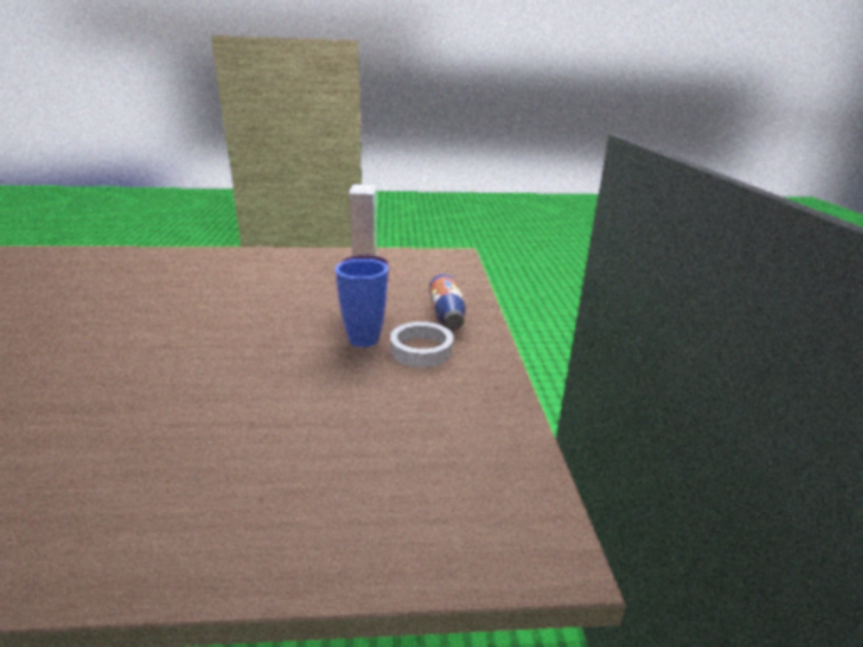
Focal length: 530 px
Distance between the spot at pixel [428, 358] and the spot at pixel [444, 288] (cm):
17.1 centimeters
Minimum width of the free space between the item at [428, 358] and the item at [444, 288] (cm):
1.2 centimeters
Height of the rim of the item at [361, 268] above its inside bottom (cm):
11.7 centimeters
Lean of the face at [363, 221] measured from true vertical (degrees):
0 deg
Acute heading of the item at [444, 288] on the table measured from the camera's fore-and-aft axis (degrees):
8 deg
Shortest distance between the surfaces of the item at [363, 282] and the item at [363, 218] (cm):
27.8 centimeters
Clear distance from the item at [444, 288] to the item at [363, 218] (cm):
19.7 centimeters
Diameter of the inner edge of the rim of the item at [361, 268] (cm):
6.7 centimeters
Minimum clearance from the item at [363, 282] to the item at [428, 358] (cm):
1.9 centimeters
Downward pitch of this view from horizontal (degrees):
27 deg
